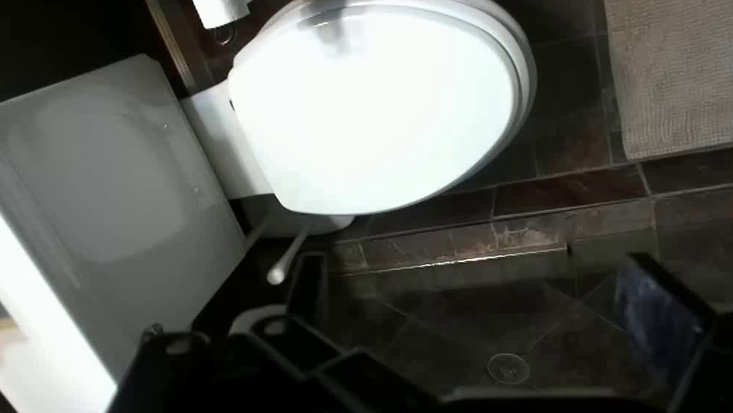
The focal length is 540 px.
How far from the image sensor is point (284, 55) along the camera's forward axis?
830mm

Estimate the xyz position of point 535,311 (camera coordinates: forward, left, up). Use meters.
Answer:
(1.029, -0.321, -0.199)

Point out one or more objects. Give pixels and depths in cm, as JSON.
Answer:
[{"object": "adjacent white oval toilet lid", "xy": [370, 104], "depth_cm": 83.3}]

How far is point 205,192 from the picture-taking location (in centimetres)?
99.6

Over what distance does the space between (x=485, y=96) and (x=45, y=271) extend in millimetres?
613

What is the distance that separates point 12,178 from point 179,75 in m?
0.67

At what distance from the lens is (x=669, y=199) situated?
105.3 cm

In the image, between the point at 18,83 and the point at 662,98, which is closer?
the point at 18,83

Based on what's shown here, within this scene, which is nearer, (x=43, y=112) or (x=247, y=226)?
(x=43, y=112)

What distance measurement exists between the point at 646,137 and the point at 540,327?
16.47 inches

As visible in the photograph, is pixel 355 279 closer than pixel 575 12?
No

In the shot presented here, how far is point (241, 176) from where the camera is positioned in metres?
1.02

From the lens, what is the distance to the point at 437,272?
1.22 m

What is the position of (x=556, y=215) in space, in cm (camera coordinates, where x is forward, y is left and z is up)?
(111.0, -39.1, -1.7)

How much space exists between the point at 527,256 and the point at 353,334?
1.345 ft

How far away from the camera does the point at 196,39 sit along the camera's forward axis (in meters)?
1.23

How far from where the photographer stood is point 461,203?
120.7 cm

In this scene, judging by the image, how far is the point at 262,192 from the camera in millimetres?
1021
